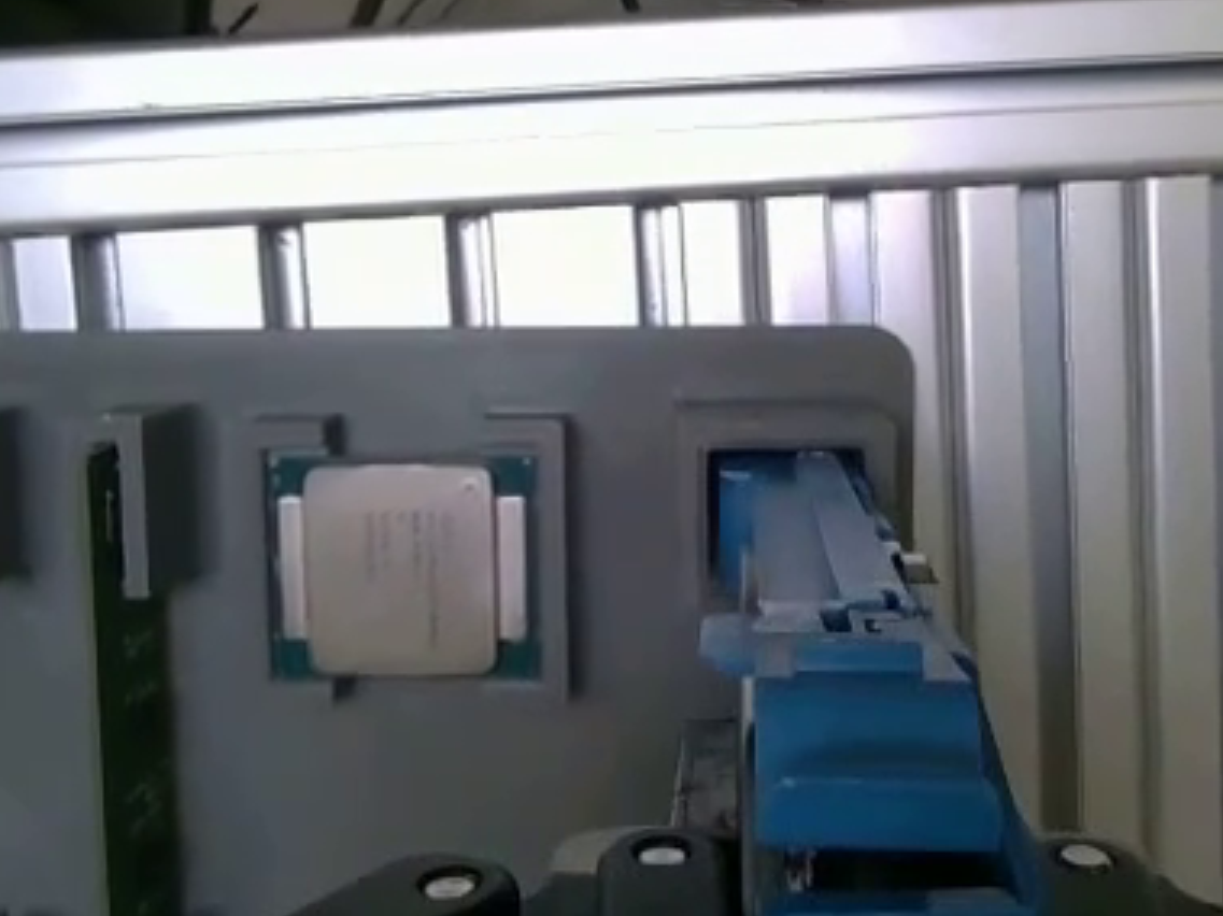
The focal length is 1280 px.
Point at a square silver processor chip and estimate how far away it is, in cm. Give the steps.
Position in the image: (401, 537)
Edges: (400, 466), (400, 675)
Size in pixels = 675 - 466 = 209 px
Actual size: about 4.2 cm
Distance from the camera = focal length * actual size / size in pixels = 1280 * 4.2 / 209 = 25.7 cm
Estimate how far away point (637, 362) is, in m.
0.255
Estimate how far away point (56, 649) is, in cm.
25.8
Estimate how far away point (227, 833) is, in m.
0.262
